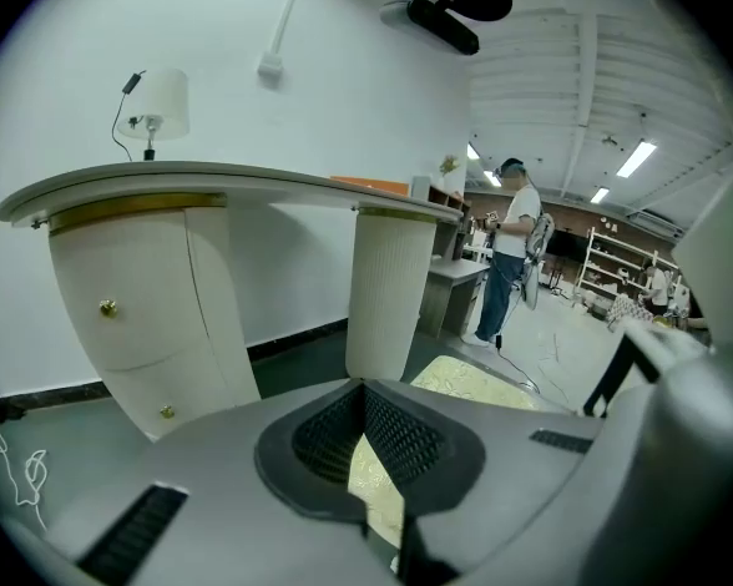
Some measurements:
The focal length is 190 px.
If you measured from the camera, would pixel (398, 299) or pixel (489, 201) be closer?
pixel (398, 299)
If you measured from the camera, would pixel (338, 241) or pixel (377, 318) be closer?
pixel (377, 318)
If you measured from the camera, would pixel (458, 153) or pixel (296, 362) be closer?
pixel (296, 362)
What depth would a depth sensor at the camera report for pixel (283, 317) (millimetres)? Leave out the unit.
887
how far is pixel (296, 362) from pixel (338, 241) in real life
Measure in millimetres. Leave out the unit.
660
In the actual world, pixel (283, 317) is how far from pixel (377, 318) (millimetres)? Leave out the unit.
503
